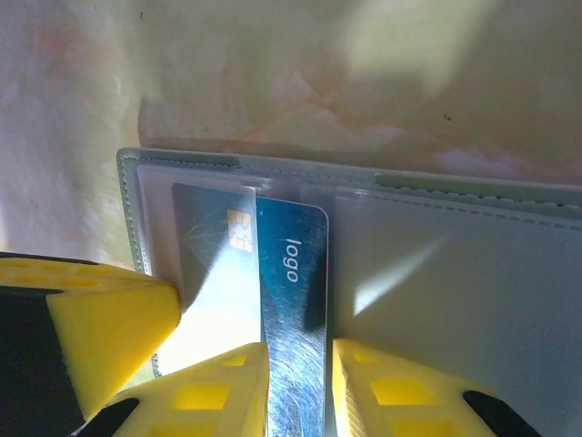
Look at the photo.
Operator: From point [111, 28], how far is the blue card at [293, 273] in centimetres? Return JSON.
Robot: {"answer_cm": 10.7}
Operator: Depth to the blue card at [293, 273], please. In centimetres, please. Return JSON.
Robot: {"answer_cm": 10.1}
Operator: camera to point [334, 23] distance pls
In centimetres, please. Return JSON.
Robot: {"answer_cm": 7.7}
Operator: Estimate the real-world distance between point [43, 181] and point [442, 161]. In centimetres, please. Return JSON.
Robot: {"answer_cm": 21.1}
